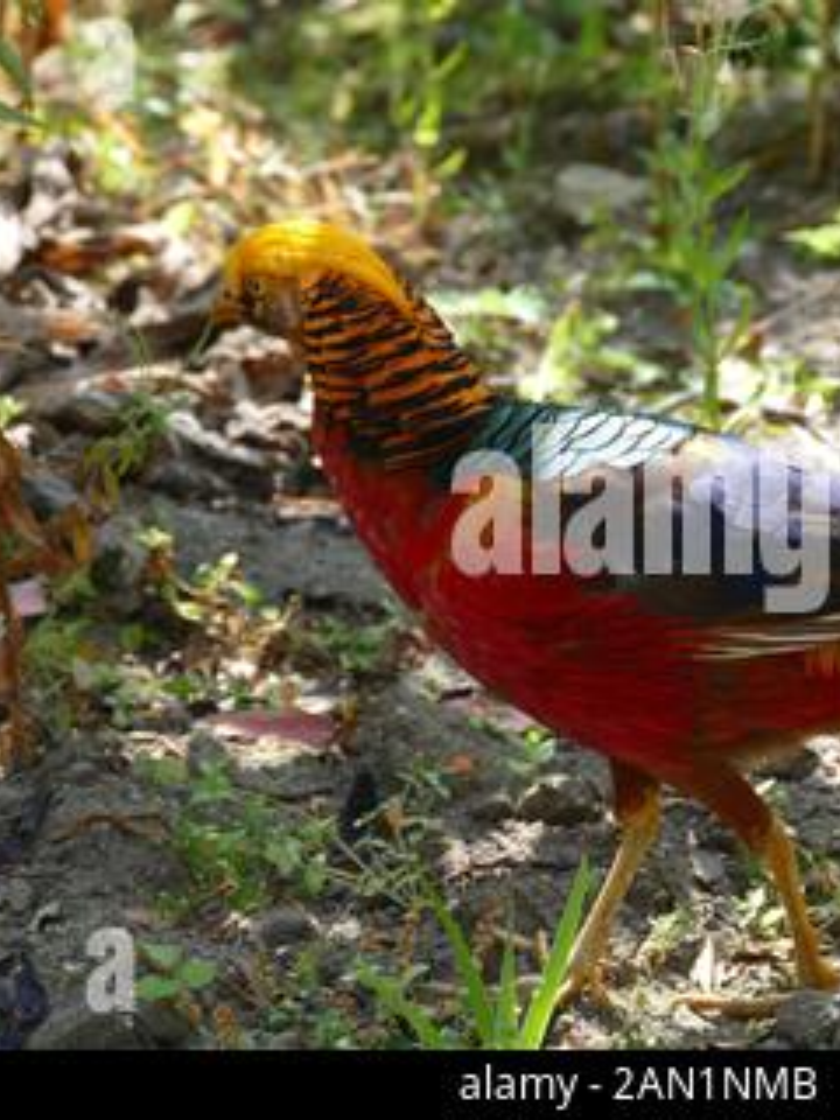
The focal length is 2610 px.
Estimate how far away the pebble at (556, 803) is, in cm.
403.1
